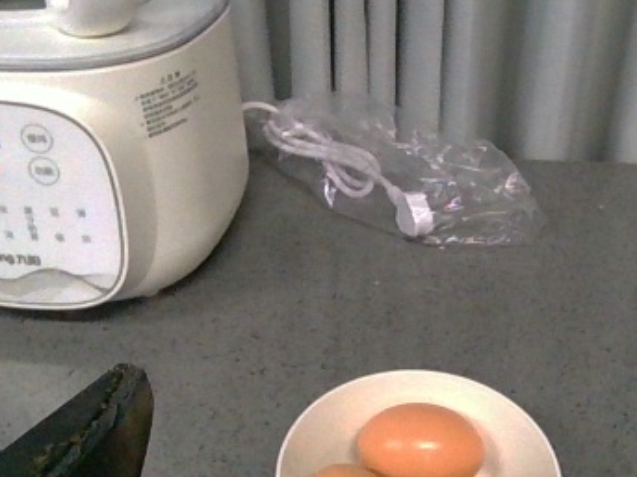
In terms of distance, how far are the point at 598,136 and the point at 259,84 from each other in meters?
0.320

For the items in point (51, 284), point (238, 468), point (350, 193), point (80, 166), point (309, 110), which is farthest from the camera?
point (309, 110)

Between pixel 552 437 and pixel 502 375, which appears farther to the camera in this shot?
pixel 502 375

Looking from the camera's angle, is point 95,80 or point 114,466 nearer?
point 114,466

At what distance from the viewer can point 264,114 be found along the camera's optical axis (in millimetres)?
654

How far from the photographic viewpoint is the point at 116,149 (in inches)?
15.83

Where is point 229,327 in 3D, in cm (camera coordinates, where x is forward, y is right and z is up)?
(46.8, -5.5, -5.5)

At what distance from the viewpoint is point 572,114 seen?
65.0 centimetres

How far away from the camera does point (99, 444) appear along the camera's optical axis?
0.283ft

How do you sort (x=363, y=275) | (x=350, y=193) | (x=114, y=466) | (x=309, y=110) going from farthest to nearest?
(x=309, y=110)
(x=350, y=193)
(x=363, y=275)
(x=114, y=466)

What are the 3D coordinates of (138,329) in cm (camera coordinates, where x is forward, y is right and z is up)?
(47.0, -11.1, -5.6)

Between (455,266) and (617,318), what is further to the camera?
(455,266)

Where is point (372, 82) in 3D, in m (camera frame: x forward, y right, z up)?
(0.650, 0.048, 0.138)

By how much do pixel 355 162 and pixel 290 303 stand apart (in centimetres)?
16.5

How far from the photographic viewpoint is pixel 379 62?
636mm

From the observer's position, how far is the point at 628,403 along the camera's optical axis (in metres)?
0.398

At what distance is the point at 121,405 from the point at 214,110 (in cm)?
39.4

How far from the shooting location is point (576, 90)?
63.6cm

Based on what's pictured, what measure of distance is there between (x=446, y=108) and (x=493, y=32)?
0.078 m

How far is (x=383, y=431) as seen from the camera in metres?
0.335

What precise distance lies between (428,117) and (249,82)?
0.530 ft

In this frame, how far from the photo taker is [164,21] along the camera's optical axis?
1.418 ft

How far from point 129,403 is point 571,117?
628mm
